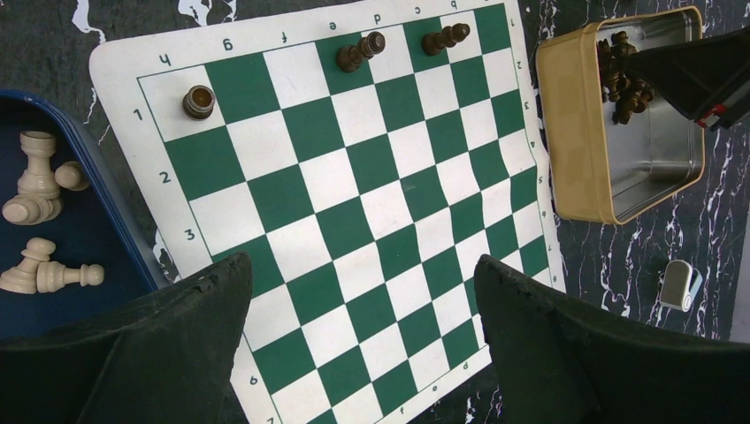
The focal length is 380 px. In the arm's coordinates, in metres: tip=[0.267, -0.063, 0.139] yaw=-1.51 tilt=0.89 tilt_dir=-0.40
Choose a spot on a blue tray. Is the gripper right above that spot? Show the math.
Blue tray: pixel (95, 234)
Going straight down, the gripper lands at: (274, 225)
Offset right in the image ≈ -0.100 m
Offset up in the image ≈ 0.000 m
Image right, in the arm's axes = (cos(yaw), sin(yaw)) = (cos(-1.51), sin(-1.51)) = (0.061, -0.998)
Image up, in the arm's axes = (-sin(yaw), cos(yaw)) = (0.998, 0.061)
Move = offset right × image right + offset up × image up = -0.100 × (0.061, -0.998) + 0.000 × (0.998, 0.061) = (-0.006, 0.100) m
Target = tip + move = (0.267, -0.063) + (-0.006, 0.100) = (0.261, 0.037) m
Length of the move = √((-0.006)² + 0.100²) = 0.100 m
Lined up (within 0.02 m)? 0.100 ≥ 0.02, so no
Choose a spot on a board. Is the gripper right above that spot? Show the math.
Board: pixel (363, 176)
Going straight down, the gripper lands at: (274, 225)
Offset right in the image ≈ 0.066 m
Offset up in the image ≈ 0.032 m
Image right, in the arm's axes = (cos(yaw), sin(yaw)) = (cos(-1.51), sin(-1.51)) = (0.061, -0.998)
Image up, in the arm's axes = (-sin(yaw), cos(yaw)) = (0.998, 0.061)
Move = offset right × image right + offset up × image up = 0.066 × (0.061, -0.998) + 0.032 × (0.998, 0.061) = (0.036, -0.064) m
Target = tip + move = (0.267, -0.063) + (0.036, -0.064) = (0.303, -0.127) m
Length of the move = √(0.036² + (-0.064)²) = 0.073 m
Lined up (within 0.02 m)? 0.073 ≥ 0.02, so no
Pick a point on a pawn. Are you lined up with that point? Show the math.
Pawn: pixel (56, 276)
Going straight down, the gripper lands at: (274, 225)
Offset right in the image ≈ -0.116 m
Offset up in the image ≈ -0.018 m
Image right, in the arm's axes = (cos(yaw), sin(yaw)) = (cos(-1.51), sin(-1.51)) = (0.061, -0.998)
Image up, in the arm's axes = (-sin(yaw), cos(yaw)) = (0.998, 0.061)
Move = offset right × image right + offset up × image up = -0.116 × (0.061, -0.998) + (-0.018) × (0.998, 0.061) = (-0.025, 0.115) m
Target = tip + move = (0.267, -0.063) + (-0.025, 0.115) = (0.242, 0.052) m
Length of the move = √((-0.025)² + 0.115²) = 0.118 m
Lined up (within 0.02 m)? 0.118 ≥ 0.02, so no
